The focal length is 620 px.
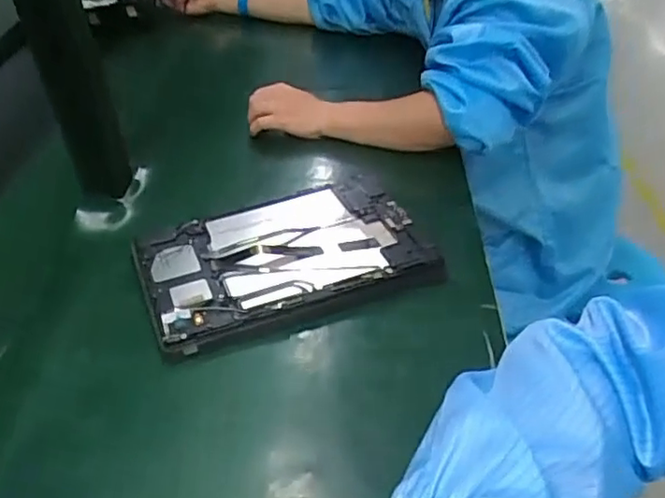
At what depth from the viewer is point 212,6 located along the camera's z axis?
40.87 inches

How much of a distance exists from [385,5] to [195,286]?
56.3 cm

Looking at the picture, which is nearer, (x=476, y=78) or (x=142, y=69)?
(x=476, y=78)

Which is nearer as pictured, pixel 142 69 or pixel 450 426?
pixel 450 426

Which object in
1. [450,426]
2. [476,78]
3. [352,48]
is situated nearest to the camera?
[450,426]

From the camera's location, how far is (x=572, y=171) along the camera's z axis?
2.582 ft

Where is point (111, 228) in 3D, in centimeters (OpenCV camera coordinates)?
(-21.7, -2.0, 59.1)

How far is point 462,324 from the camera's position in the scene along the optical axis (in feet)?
1.62

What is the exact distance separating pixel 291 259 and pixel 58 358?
0.670ft

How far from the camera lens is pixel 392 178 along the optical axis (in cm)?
63.8

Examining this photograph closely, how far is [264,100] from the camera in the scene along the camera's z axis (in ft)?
2.31

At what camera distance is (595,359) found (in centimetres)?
37.8

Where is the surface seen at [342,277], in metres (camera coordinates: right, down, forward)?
(0.008, 0.024, 0.517)

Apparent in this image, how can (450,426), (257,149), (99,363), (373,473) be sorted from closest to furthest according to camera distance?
(450,426)
(373,473)
(99,363)
(257,149)

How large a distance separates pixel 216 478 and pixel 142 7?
2.773 feet

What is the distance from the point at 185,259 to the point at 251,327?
0.10 m

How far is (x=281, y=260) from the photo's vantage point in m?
0.53

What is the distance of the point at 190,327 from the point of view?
1.546ft

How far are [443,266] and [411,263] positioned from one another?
0.03 m

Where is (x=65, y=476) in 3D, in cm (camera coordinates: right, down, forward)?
(-17.7, 15.1, 39.4)

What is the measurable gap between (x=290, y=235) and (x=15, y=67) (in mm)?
396

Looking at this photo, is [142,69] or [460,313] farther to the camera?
[142,69]

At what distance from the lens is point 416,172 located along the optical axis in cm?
66.8
